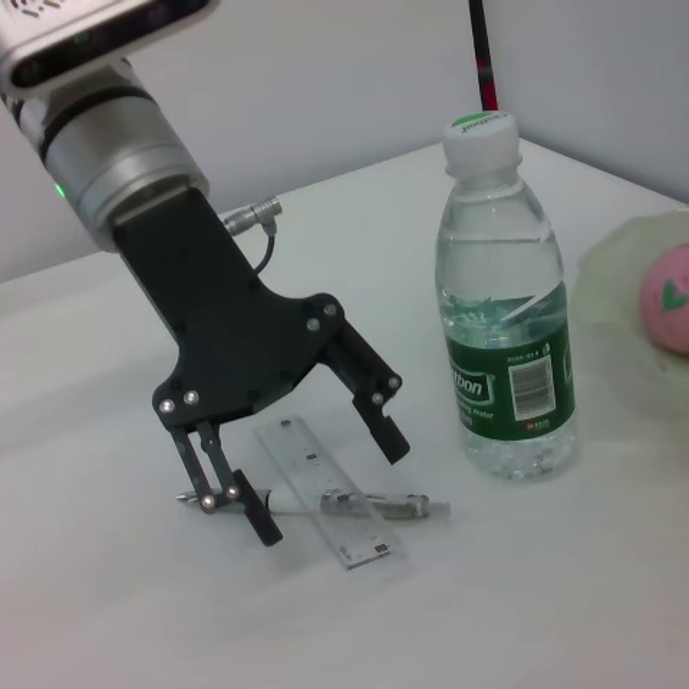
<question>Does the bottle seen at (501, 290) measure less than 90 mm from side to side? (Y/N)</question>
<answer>Y.</answer>
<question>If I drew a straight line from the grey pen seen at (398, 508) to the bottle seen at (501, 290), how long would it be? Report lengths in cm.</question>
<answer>Estimated: 12.4 cm.</answer>
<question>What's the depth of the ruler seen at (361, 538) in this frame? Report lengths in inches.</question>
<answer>It's 16.8 in away.</answer>
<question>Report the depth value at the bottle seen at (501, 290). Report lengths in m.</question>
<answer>I'd say 0.385 m.</answer>
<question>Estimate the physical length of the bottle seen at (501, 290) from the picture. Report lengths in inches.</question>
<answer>Best guess, 7.1 in.</answer>
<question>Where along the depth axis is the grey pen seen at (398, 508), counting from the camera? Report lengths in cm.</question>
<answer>Roughly 43.1 cm.</answer>
